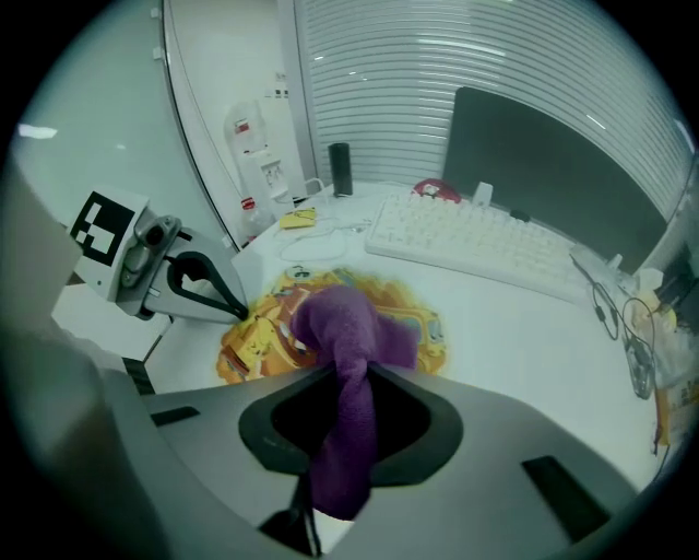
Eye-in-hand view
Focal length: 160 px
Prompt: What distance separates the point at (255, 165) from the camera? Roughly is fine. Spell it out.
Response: One hundred six centimetres

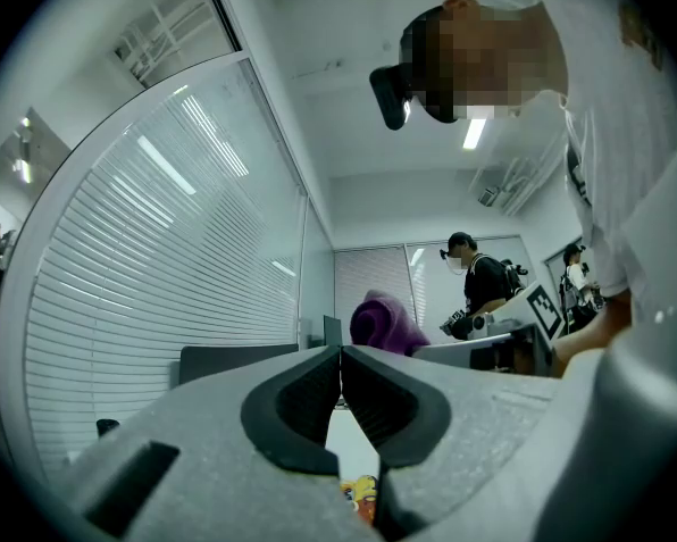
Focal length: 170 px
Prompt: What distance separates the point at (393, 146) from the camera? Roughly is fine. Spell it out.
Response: Two hundred thirty-eight centimetres

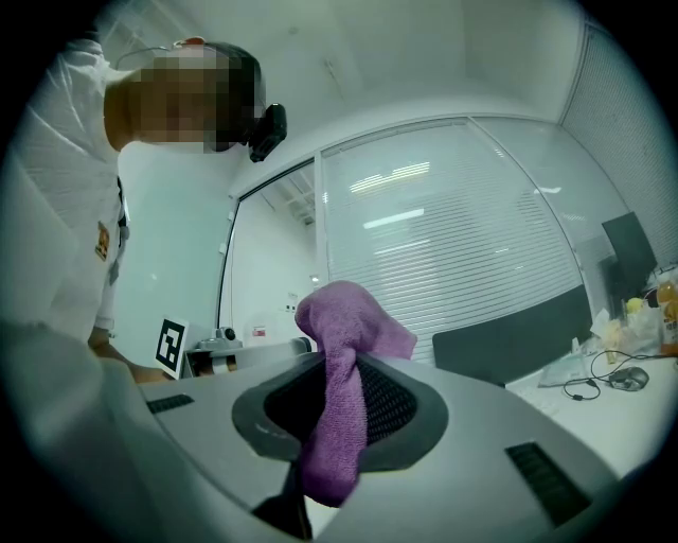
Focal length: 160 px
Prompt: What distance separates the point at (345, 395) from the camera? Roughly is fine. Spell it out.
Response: Nine centimetres

